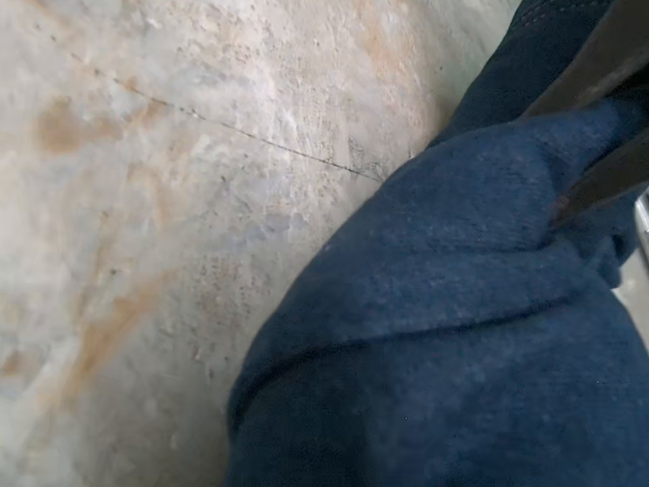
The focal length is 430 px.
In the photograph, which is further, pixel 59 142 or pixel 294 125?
pixel 294 125

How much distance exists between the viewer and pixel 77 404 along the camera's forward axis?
90mm

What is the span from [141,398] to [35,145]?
5.5 cm

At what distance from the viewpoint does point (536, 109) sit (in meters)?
0.111

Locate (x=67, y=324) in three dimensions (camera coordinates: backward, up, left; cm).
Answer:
(-9.1, -1.5, 5.1)

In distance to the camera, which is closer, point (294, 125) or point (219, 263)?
point (219, 263)

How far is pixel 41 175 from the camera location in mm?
92

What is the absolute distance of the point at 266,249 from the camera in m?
0.121

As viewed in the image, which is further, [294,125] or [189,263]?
[294,125]

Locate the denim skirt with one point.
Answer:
(459,387)

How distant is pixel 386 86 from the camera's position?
0.566ft

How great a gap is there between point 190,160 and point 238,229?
0.83 inches

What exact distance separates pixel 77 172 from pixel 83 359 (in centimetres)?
3.7

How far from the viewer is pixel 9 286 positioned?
86mm

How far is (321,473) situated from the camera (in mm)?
66

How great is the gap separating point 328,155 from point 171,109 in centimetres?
5.3

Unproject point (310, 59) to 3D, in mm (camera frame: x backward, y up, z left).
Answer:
(-147, 61, 5)

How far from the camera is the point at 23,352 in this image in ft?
0.283
